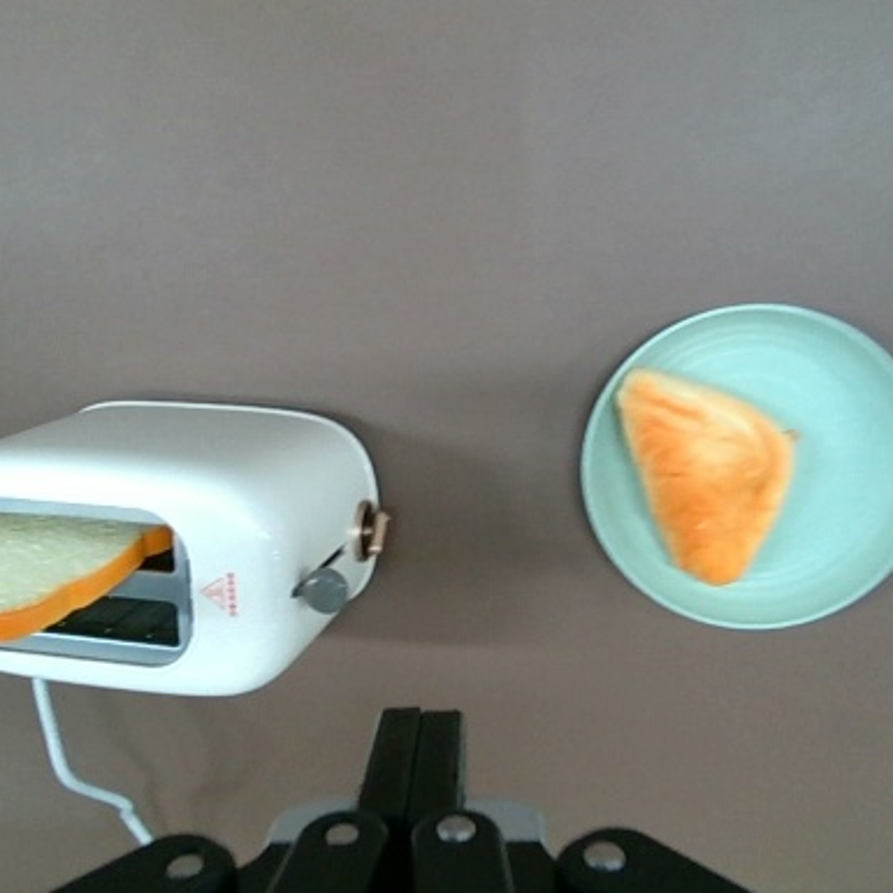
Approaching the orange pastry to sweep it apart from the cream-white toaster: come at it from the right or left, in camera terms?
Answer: Left.
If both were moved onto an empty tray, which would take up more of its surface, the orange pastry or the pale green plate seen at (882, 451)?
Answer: The pale green plate.
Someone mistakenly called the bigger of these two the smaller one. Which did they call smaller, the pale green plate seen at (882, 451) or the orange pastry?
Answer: The pale green plate.
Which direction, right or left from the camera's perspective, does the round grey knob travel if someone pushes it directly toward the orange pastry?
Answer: Right.
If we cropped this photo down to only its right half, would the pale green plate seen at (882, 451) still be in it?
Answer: Yes.
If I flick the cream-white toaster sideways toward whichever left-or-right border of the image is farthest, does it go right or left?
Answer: Right.
